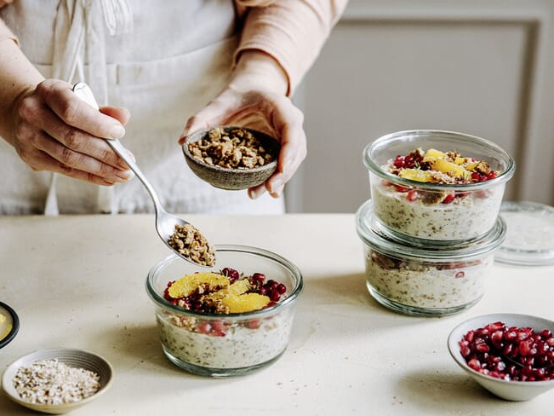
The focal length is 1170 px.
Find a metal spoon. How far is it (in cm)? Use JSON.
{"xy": [160, 213], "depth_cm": 88.3}
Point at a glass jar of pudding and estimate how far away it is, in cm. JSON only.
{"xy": [425, 268], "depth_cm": 86.1}
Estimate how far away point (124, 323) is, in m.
0.871
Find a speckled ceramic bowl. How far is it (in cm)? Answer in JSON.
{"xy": [67, 361], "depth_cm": 79.6}
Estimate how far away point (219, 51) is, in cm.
105.0
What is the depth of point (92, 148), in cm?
86.7
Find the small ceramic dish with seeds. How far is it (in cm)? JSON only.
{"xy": [57, 379], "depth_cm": 77.1}
